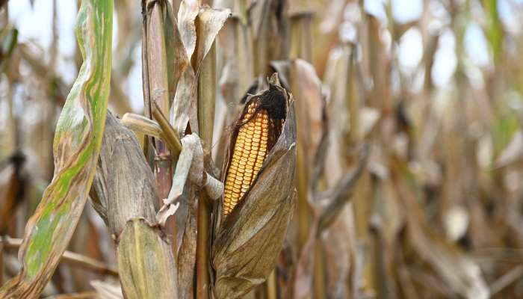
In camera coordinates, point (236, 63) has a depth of 1143 mm.
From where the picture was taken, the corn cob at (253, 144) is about 898 mm away.
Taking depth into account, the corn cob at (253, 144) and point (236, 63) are 267 mm apart.
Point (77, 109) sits 836 mm from the camera.
